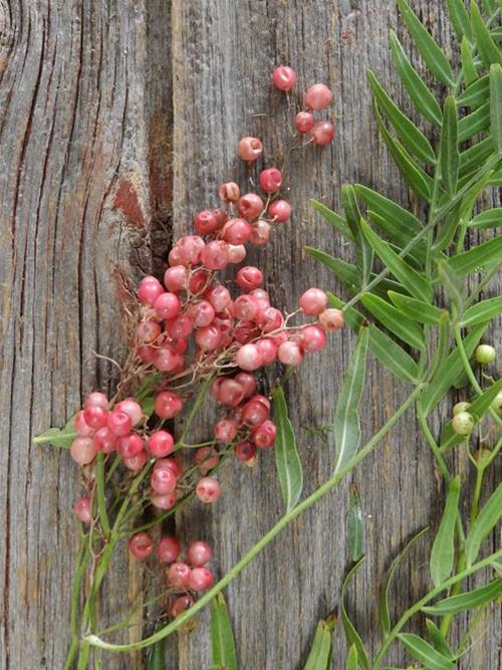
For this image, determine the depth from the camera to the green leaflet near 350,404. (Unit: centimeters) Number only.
29.5
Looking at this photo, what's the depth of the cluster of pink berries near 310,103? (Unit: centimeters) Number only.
31.0
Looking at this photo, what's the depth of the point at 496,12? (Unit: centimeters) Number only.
30.6
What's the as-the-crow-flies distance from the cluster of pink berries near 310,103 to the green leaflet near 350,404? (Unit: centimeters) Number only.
7.6
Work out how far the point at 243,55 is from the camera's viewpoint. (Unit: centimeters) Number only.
31.2
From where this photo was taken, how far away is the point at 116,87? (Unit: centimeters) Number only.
30.8
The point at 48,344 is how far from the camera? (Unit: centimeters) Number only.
30.5
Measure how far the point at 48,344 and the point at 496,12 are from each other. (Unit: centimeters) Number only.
13.7
